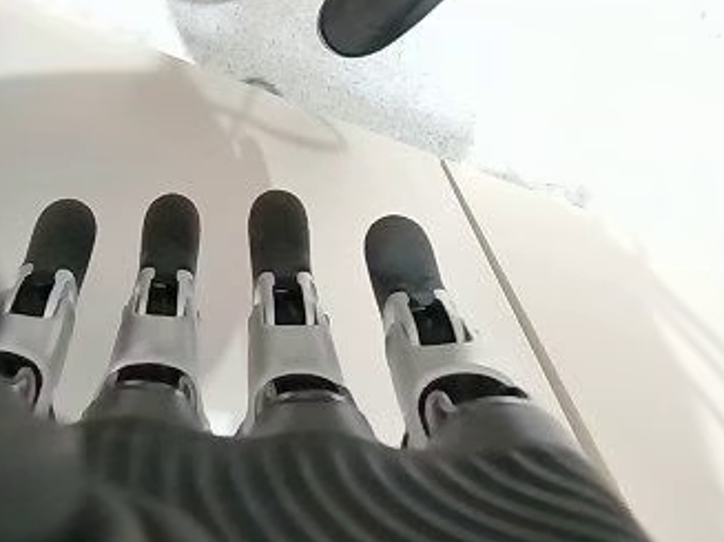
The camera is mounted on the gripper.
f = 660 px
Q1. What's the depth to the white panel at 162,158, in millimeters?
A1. 274 mm

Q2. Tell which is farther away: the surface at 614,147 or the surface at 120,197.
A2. the surface at 614,147

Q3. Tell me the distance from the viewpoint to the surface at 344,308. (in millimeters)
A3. 233 mm

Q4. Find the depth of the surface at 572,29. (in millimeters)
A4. 530 mm

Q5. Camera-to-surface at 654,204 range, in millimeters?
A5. 582 mm

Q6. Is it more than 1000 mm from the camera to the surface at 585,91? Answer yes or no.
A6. no

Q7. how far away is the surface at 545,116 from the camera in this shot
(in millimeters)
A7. 556 mm

